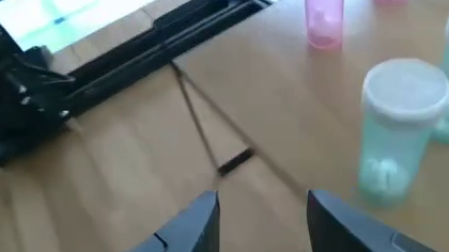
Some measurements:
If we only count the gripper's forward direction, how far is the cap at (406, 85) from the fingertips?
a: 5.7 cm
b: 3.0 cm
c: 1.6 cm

c

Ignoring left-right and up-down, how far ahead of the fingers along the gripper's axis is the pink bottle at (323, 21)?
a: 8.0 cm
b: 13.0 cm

b

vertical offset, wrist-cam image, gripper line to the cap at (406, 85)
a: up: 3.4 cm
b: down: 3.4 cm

a

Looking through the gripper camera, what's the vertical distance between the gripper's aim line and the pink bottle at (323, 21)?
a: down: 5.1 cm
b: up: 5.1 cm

b

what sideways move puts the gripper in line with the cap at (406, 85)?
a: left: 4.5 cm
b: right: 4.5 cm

b

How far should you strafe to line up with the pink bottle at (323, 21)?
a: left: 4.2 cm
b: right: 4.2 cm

b

